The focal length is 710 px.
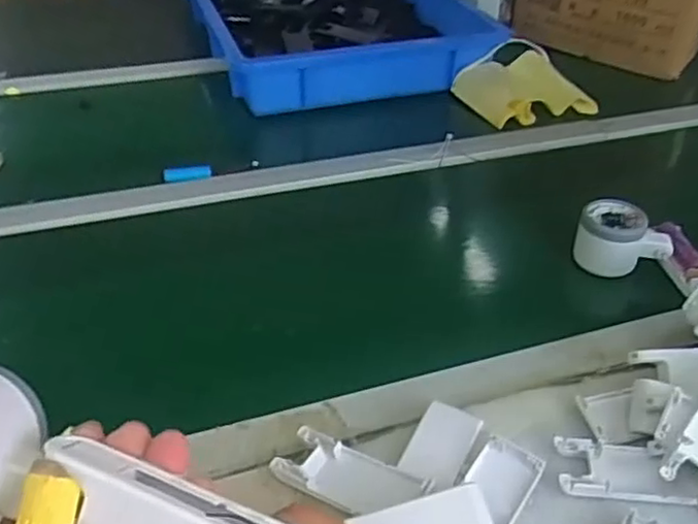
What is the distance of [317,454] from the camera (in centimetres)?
46.5

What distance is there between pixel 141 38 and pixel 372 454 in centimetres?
117.2

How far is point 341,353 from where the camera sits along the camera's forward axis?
2.552ft

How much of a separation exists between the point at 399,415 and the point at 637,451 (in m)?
0.164

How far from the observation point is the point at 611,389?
50.7 cm

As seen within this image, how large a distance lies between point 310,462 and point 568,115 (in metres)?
0.630

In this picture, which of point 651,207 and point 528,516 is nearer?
point 528,516

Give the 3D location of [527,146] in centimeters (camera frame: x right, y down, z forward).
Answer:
(21.0, -13.5, 82.2)

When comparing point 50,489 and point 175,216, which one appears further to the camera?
point 175,216

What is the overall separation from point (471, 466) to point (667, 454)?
12.5cm

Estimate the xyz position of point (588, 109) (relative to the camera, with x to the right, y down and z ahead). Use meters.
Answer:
(0.310, -0.197, 0.903)

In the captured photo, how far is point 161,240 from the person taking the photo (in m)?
0.763

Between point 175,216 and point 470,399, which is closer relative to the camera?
point 470,399

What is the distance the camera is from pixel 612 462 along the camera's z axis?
0.467 meters

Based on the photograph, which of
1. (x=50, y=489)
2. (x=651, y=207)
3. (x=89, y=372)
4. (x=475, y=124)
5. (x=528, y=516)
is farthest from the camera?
(x=651, y=207)

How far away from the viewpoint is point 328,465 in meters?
0.461

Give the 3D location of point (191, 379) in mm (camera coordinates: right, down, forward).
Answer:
(-169, 125, 766)

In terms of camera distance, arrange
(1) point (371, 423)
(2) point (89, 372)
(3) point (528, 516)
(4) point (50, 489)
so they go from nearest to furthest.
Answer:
(4) point (50, 489)
(3) point (528, 516)
(1) point (371, 423)
(2) point (89, 372)

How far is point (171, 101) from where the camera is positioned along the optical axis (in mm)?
947

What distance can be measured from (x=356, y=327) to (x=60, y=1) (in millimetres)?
1046

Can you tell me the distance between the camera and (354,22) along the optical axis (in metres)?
1.141

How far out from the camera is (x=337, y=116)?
95.9cm

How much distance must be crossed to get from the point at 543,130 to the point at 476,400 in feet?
1.526
